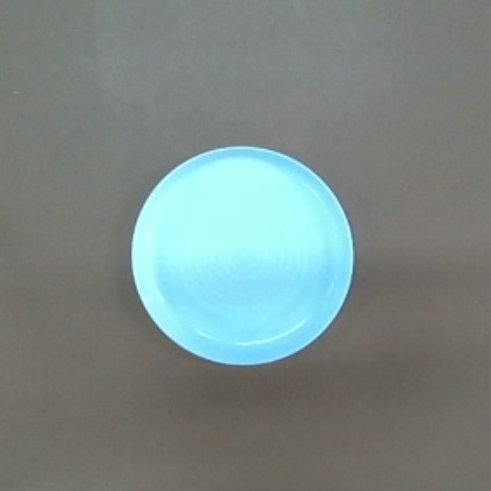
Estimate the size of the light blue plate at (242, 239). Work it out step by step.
Physical size ≈ 18.4 cm
Opposite edges: (165, 333), (319, 179)
Size in pixels = √((319 - 165)² + (333 - 179)²) = 218 px
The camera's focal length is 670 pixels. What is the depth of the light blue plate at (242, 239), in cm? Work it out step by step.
Distance from the camera = focal length × physical size / size in pixels = 670 × 18.4 / 218 = 56.6 cm
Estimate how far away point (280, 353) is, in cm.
57.9
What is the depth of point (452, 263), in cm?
58.3
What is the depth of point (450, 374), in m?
0.607
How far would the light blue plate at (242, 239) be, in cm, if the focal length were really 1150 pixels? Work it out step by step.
Distance from the camera = focal length × physical size / size in pixels = 1150 × 18.4 / 218 = 97.1 cm
